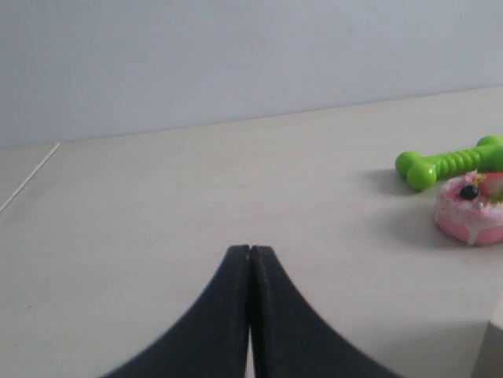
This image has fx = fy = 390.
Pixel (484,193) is 4.5 centimetres above the work surface.
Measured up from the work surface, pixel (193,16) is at 17.9 centimetres.
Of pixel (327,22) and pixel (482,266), pixel (482,266) is lower.
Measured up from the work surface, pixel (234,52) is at 11.7 centimetres.
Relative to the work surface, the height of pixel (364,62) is 7.2 centimetres.
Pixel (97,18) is 19.4 centimetres above the work surface.
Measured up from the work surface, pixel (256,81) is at 6.3 centimetres.
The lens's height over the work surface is 28.0 centimetres.
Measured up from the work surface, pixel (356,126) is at 0.0 centimetres.
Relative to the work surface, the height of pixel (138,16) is 18.9 centimetres.
